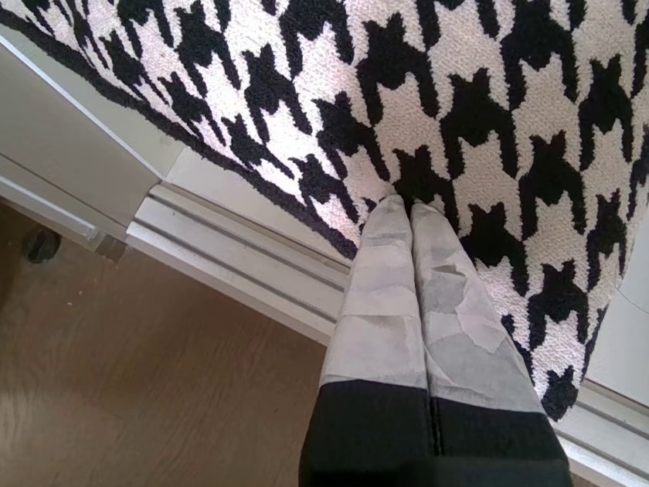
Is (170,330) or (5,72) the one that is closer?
(5,72)

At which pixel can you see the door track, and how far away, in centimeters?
(234, 257), 68.2 centimeters

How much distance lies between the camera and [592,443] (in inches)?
21.13

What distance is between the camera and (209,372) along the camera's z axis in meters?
0.733

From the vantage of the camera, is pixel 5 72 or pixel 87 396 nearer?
pixel 5 72

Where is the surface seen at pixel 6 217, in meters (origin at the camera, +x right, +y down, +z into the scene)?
(-0.532, -0.044, 0.881)

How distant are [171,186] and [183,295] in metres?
0.166

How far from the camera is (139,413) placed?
745 millimetres

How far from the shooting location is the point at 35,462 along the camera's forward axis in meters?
0.775

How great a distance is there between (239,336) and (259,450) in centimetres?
15.7

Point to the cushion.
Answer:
(467,63)

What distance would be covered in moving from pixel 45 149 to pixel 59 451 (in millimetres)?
467

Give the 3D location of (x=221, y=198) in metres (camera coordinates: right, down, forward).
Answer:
(-0.139, -0.062, 0.697)

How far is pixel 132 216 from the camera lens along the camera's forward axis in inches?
28.50

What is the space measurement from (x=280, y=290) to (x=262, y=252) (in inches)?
2.24

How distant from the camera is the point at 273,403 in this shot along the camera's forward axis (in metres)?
0.698

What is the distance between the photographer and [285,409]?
0.692m

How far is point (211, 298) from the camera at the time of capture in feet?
2.473

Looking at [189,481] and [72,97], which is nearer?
[72,97]
